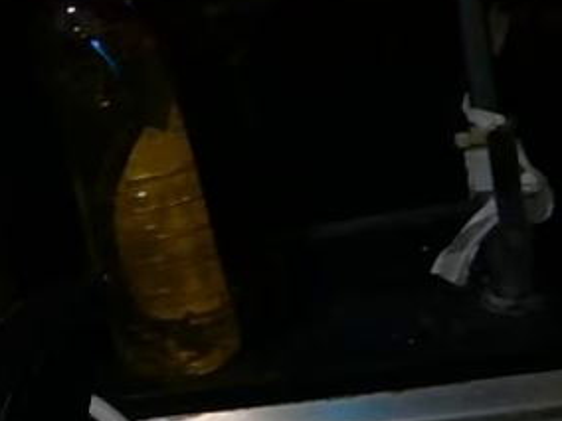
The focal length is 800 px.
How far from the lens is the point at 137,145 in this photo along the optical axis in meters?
0.454

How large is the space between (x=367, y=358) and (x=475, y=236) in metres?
0.099

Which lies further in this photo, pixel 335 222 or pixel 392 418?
pixel 335 222

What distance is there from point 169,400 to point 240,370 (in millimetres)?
45

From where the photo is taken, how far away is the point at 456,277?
0.413m

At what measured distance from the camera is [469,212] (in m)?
0.493

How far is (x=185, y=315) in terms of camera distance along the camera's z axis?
48.4 cm

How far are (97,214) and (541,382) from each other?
0.266 metres

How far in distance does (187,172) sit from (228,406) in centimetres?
13.5

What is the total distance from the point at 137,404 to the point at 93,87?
187mm

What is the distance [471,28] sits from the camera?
405mm

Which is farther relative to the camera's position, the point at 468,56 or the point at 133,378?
the point at 133,378

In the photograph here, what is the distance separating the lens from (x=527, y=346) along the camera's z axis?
429 millimetres

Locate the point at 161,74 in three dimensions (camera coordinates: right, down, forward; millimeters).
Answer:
(-66, -76, 443)

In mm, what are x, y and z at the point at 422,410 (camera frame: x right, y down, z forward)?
(75, 106, 428)

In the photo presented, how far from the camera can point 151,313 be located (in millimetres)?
490

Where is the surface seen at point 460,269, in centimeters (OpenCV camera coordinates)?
(9.2, 3.0, 41.2)

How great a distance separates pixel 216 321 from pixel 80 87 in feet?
0.520

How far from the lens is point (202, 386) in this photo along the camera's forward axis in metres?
0.476

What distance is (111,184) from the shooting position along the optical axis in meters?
0.467
